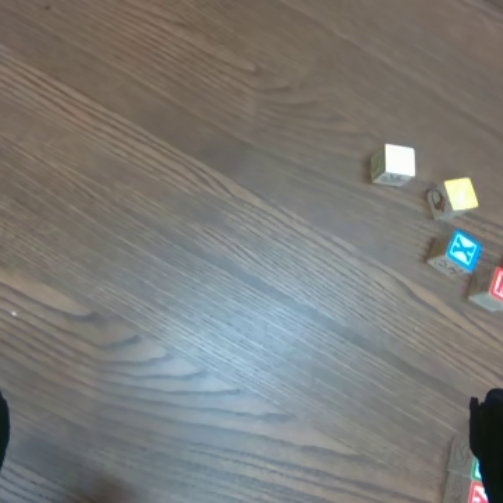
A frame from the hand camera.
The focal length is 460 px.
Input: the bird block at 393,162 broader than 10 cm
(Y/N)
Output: N.
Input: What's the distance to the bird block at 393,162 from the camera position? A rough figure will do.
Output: 17 in.
